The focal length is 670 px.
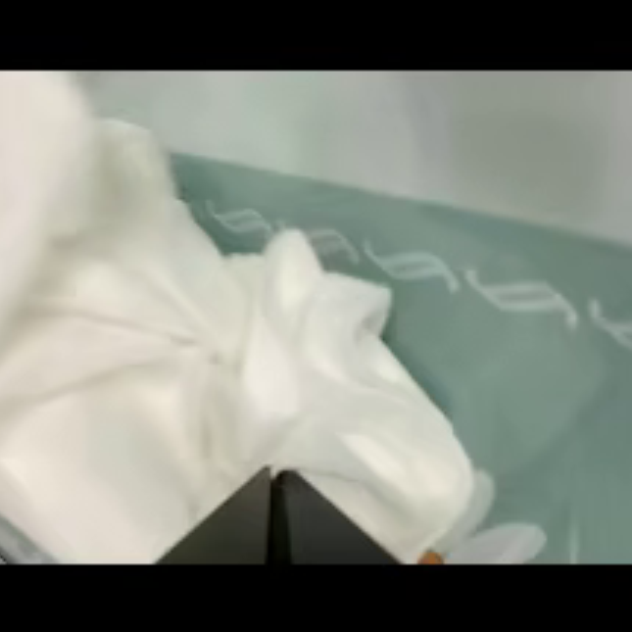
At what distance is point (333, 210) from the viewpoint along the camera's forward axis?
0.235m

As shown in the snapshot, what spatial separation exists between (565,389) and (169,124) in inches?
7.09

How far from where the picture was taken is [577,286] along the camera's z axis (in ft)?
0.622

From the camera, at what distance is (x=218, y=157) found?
0.262 m

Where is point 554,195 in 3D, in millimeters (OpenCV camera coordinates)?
(62, -32, 185)

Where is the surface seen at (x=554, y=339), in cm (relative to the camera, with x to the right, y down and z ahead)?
(6.8, 0.7, 19.8)

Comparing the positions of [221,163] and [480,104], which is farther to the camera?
[221,163]

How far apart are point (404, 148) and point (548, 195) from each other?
46mm

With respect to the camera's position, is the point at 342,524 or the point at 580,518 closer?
the point at 342,524

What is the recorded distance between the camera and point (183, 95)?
0.261m

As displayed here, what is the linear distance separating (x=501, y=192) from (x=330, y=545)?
11.1 cm

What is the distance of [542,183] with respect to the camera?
0.186m

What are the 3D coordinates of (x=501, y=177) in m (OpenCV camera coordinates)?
(0.051, -0.038, 0.192)

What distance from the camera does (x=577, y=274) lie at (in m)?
0.189

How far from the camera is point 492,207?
198 millimetres

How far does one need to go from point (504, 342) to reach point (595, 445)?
0.039 m

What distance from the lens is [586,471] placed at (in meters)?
0.203

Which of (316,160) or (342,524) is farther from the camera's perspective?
(316,160)

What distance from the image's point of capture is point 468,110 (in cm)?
19.1

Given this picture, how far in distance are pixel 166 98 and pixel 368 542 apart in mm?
198

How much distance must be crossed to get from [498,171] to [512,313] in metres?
0.041
